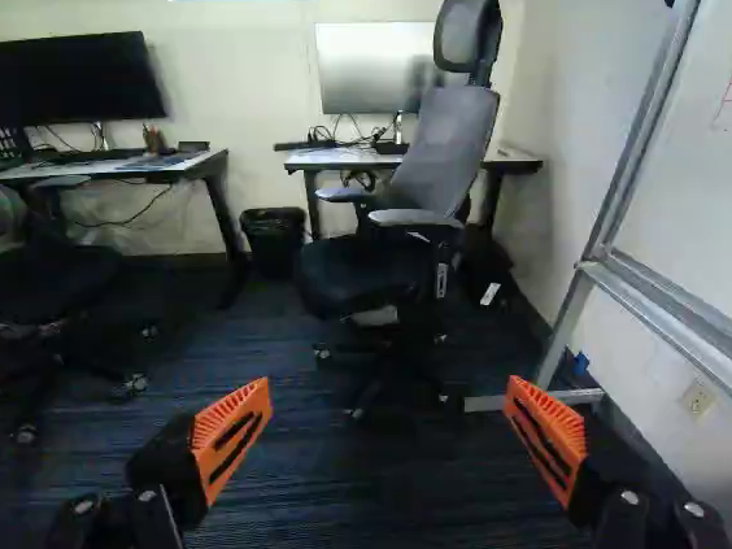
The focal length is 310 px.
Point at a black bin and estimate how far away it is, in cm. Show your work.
Position in the image: (274, 230)
Opposite edges: (273, 208), (273, 278)
Apparent span = 278 - 208 = 70 px
True span ~ 44.4 cm
Depth = focal length * true span / apparent span = 310 * 44.4 / 70 = 196.6 cm
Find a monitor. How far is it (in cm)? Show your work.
Position in the image: (90, 78)
Opposite edges: (63, 36), (69, 122)
Apparent span = sqrt((69 - 63)**2 + (122 - 36)**2) = 86 px
True span ~ 37.2 cm
Depth = focal length * true span / apparent span = 310 * 37.2 / 86 = 134.1 cm
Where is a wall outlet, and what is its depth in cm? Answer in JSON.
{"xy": [698, 399], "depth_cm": 83.6}
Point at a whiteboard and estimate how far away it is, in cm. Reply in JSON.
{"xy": [704, 223], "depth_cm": 54.9}
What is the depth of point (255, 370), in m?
1.38
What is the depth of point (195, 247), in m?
2.15
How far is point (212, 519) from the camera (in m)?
0.90
